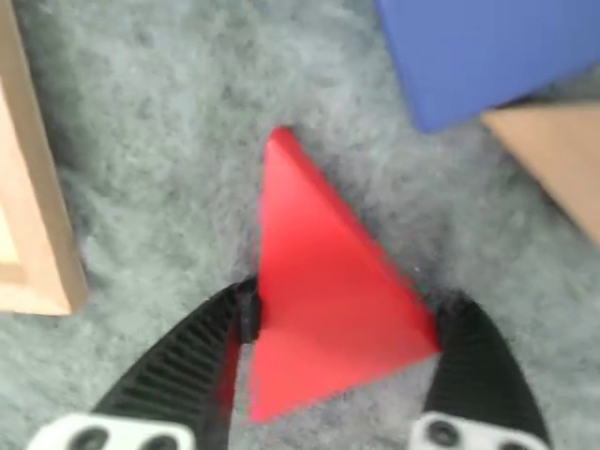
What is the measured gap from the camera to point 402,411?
0.484ft

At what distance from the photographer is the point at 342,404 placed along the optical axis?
147 millimetres

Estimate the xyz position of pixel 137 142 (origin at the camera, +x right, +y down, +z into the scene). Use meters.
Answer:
(-0.038, -0.019, 0.102)

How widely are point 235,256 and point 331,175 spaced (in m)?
0.036

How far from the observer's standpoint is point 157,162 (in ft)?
0.344

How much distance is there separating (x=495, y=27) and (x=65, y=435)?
0.106 meters

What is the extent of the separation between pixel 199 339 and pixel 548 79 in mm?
92

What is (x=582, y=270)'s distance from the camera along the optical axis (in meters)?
0.113

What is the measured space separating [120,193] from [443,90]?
0.081m

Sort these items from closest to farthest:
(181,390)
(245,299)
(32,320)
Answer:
(181,390), (245,299), (32,320)

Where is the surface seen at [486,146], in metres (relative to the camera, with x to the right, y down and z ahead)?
(0.044, -0.017, 0.098)

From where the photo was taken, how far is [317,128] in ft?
0.322

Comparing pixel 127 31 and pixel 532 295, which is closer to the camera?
pixel 127 31

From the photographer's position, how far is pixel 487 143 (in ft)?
0.321

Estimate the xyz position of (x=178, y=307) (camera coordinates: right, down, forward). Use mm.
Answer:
(-35, 26, 129)

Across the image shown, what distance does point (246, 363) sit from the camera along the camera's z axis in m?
0.134

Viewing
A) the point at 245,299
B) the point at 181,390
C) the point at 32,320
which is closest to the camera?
the point at 181,390

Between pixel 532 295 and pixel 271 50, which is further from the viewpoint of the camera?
pixel 532 295

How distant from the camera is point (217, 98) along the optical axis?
0.096 meters

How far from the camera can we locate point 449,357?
0.315 feet

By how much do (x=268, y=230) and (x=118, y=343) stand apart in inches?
2.81

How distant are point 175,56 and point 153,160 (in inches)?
1.02
